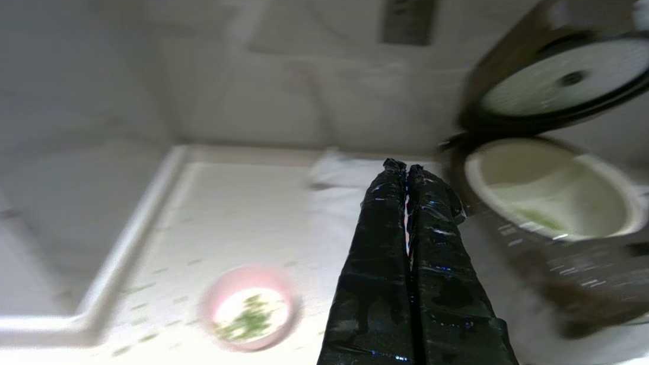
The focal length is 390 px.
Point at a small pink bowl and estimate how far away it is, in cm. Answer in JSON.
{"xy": [247, 277], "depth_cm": 55.2}
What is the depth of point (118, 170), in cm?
55.1
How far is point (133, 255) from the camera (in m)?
0.571
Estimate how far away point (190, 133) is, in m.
0.771
